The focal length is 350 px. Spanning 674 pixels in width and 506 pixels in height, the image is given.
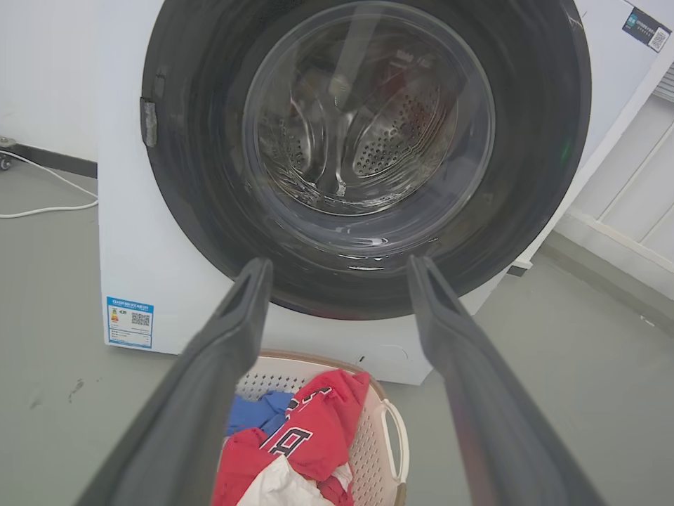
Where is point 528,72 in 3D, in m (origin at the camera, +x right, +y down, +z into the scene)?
(0.202, -0.192, 0.346)

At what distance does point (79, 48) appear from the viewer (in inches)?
32.86

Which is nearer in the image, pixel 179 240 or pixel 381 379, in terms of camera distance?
pixel 179 240

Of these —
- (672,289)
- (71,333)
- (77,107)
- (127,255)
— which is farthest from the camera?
(672,289)

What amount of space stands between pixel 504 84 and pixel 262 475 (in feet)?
1.769

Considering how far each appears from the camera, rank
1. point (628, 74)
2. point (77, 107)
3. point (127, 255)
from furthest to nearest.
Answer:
point (77, 107)
point (127, 255)
point (628, 74)

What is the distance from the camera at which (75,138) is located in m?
0.970

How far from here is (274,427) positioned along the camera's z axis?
0.501 m

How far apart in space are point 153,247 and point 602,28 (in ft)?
2.064

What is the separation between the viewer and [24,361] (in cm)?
56.7

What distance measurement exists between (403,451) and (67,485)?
449mm

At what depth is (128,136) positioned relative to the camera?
39.7cm

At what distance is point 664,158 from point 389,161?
1847 mm

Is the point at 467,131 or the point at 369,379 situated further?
the point at 369,379

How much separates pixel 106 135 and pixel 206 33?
0.171m

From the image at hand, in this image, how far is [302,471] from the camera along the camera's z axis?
17.96 inches

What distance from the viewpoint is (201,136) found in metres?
0.387

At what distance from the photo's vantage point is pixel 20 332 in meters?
0.603

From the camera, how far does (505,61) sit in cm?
34.4

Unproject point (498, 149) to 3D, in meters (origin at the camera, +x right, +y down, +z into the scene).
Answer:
(0.194, -0.125, 0.402)

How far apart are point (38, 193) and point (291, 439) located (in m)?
0.929

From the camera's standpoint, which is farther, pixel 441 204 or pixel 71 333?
pixel 71 333

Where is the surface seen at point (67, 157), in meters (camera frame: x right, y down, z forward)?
(-0.776, -0.276, 0.994)
